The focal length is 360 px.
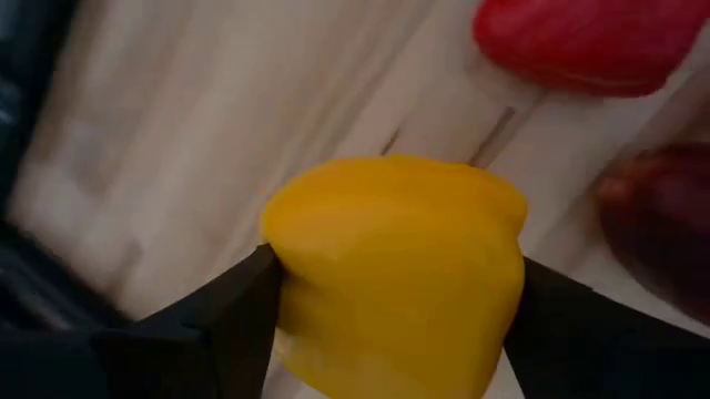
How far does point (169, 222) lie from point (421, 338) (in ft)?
0.674

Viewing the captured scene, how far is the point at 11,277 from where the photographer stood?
10.18 inches

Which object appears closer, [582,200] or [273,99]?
[582,200]

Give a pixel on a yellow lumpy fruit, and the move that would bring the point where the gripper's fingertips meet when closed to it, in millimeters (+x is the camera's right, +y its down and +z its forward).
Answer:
(395,266), offset (0, -2, -16)

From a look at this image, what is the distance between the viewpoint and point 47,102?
24.3 centimetres

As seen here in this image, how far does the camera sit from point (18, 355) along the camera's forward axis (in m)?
0.035

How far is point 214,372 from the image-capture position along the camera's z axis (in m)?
0.061

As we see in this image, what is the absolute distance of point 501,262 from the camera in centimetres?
8.8

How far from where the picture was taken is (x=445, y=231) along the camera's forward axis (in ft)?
0.298

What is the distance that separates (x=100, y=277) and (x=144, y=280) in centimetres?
3.9

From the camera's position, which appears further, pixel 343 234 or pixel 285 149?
pixel 285 149

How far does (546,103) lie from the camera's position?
179mm

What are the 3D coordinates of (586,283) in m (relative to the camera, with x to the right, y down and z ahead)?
(0.122, 0.043, 0.191)

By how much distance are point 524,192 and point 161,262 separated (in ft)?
0.773

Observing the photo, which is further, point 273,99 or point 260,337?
point 273,99

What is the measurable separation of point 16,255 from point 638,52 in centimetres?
37.7

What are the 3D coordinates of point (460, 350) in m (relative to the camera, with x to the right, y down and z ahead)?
(0.026, 0.038, 0.091)

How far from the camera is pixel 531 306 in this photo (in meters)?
0.081
